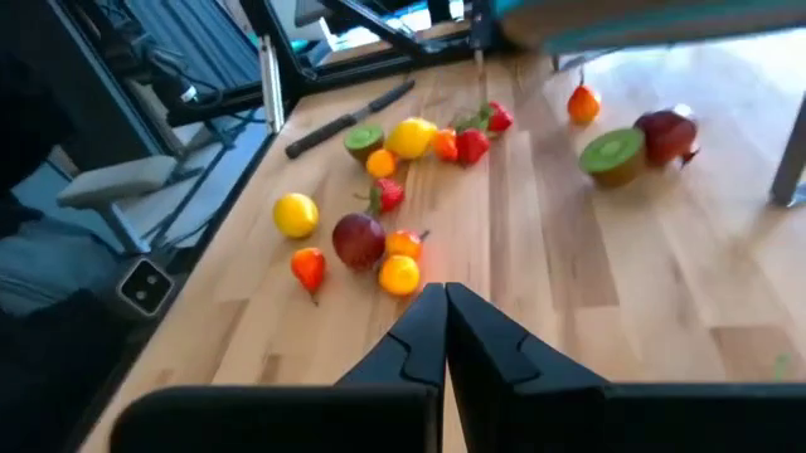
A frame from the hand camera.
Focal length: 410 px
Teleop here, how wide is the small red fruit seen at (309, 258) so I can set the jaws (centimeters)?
The span of the small red fruit seen at (309, 258) from edge to edge is 2.7 centimeters.
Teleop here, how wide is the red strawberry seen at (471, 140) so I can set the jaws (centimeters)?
The span of the red strawberry seen at (471, 140) from edge to edge is 3.2 centimeters.
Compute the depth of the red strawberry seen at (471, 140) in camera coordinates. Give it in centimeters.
In this image, the depth of the red strawberry seen at (471, 140) is roughly 41.5 centimeters.
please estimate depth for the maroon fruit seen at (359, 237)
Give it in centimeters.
From the viewpoint of this photo, the maroon fruit seen at (359, 237) is 33.9 centimeters away.
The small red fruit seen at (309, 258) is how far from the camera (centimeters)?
The camera is separated from the small red fruit seen at (309, 258) by 35.3 centimeters.
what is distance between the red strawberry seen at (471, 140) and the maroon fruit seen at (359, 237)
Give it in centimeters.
A straight line from the red strawberry seen at (471, 140) to the maroon fruit seen at (359, 237) would be 16.1 centimeters long.
